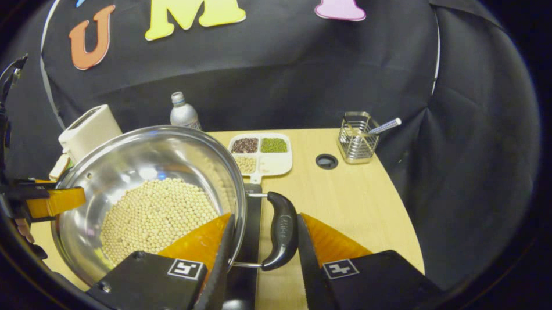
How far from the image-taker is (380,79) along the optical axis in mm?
547

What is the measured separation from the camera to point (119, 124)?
2.000 feet

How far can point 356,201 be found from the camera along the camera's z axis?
34.0 cm

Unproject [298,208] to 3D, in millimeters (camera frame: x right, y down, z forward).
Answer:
(43, 113, 337)

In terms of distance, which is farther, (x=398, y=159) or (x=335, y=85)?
(x=398, y=159)

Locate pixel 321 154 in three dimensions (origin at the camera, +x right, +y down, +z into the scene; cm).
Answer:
(11.5, -0.2, 46.4)

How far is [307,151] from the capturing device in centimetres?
47.3

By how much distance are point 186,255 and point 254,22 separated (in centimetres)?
64.4

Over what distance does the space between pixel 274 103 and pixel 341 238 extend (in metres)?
0.605

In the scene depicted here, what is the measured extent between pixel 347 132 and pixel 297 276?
36.0 centimetres

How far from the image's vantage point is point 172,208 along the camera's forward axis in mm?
197

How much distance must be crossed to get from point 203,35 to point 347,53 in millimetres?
485

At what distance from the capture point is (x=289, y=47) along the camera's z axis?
50.1 centimetres

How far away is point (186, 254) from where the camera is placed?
78 mm

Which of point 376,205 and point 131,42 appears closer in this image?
point 376,205

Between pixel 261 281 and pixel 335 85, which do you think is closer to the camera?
pixel 261 281

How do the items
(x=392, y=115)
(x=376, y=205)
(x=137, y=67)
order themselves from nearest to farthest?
(x=376, y=205) < (x=137, y=67) < (x=392, y=115)

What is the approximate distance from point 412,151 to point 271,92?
2.467 feet

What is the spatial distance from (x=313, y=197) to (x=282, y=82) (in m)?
0.439

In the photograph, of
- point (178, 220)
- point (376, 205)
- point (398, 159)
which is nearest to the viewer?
point (178, 220)

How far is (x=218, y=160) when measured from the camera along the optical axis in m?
0.193

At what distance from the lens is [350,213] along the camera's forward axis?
1.044ft

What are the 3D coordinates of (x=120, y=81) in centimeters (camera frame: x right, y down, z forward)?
(-60.4, -31.9, 48.4)
